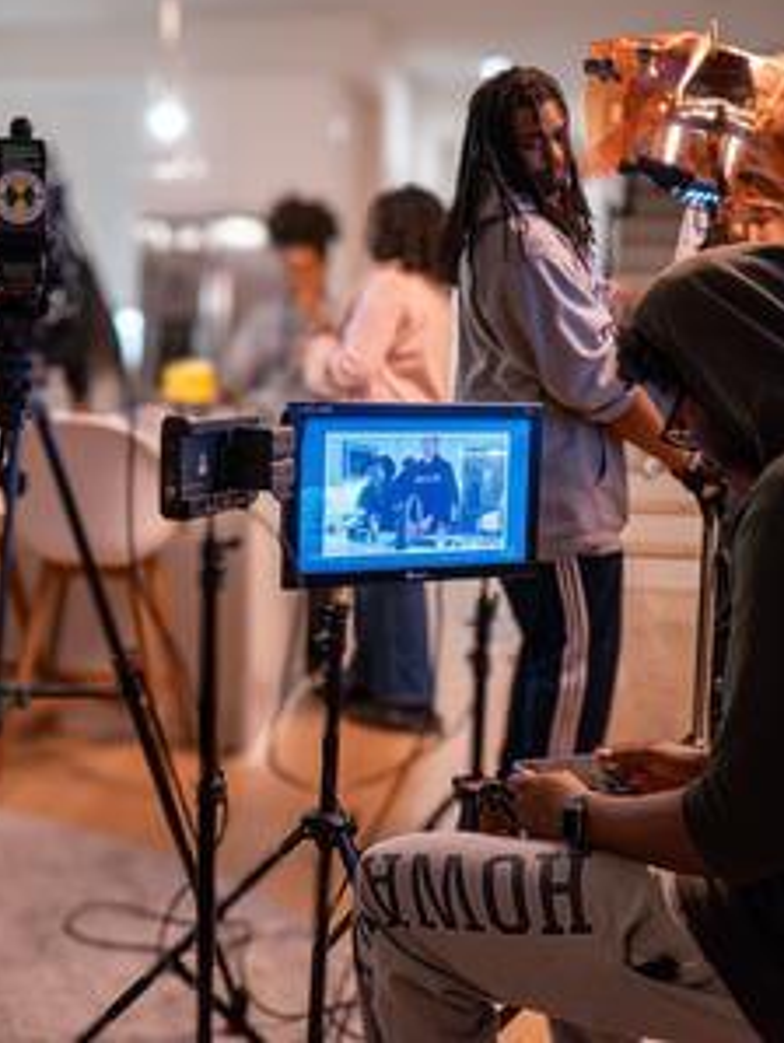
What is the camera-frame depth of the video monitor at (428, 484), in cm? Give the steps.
Edges: (284, 493), (538, 493)
Actual size across the view ≈ 30.9 cm
Size in the image = 538 − 284 = 254 px
Focal length ≈ 1410 px
Distance = focal length × actual size / size in the image = 1410 × 30.9 / 254 = 171.5 cm
